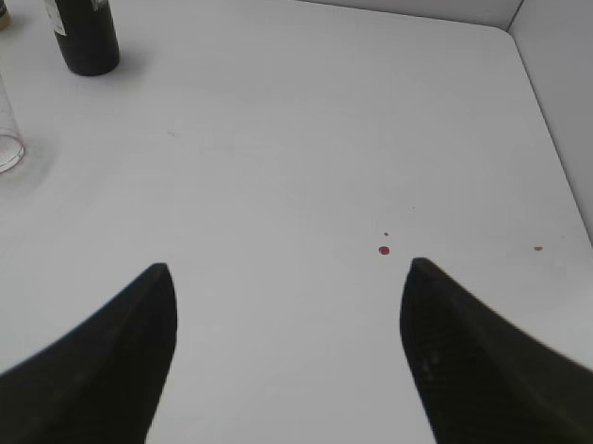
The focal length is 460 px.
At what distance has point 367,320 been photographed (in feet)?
1.187

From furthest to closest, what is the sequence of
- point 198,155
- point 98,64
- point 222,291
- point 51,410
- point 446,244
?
point 98,64
point 198,155
point 446,244
point 222,291
point 51,410

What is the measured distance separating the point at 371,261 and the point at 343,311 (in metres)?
0.054

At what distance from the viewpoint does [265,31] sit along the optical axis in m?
0.581

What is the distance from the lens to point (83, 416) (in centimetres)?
6.9

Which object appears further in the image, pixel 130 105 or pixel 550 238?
pixel 130 105

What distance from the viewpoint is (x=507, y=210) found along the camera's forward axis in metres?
0.441

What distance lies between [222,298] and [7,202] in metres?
0.206

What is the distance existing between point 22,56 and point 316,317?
43.6 centimetres

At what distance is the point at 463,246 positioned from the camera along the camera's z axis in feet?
1.350

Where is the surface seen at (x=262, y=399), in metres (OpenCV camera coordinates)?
(-0.023, 0.120, 0.321)

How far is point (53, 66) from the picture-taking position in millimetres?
503

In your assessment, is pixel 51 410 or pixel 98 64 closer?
pixel 51 410

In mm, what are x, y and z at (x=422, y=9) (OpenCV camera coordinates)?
(175, -294, 633)

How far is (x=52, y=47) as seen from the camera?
522mm

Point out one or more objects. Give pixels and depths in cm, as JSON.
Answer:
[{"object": "small red drop", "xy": [383, 251], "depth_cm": 40.0}]

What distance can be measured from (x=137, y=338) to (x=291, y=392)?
0.830ft

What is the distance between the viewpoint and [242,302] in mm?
361
